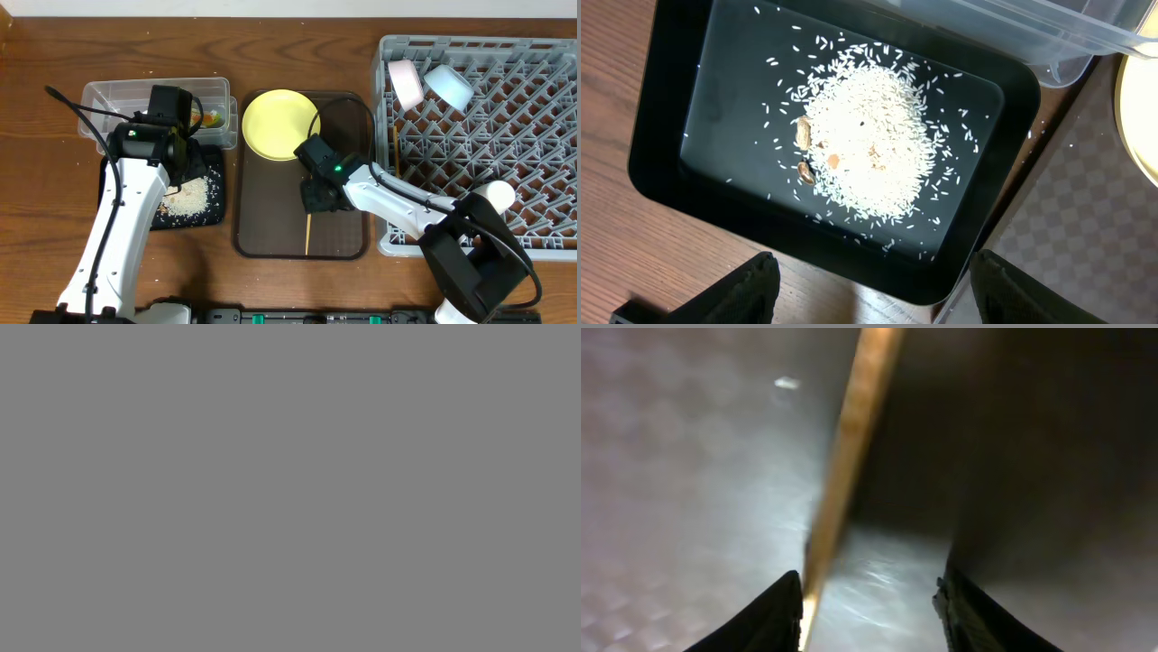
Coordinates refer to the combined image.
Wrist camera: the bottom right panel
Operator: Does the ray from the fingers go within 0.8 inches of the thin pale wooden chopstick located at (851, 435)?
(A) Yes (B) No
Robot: (B) No
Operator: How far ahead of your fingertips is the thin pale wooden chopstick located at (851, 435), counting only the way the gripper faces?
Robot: 13 millimetres
